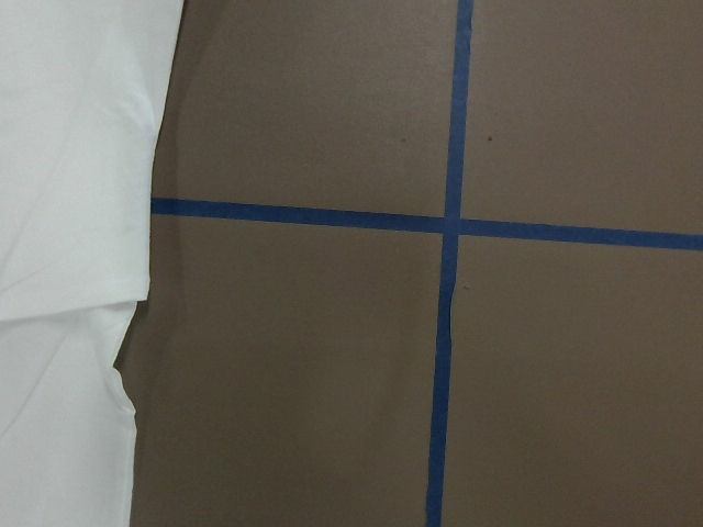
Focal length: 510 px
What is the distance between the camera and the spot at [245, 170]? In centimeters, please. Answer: Depth: 31.5 centimeters.
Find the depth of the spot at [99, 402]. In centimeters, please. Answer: I'd estimate 30.2 centimeters.
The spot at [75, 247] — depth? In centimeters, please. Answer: Close to 30.2 centimeters.
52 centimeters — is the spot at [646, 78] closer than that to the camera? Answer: yes
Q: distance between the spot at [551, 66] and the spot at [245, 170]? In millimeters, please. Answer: Close to 206 millimeters.
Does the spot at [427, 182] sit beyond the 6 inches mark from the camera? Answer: yes
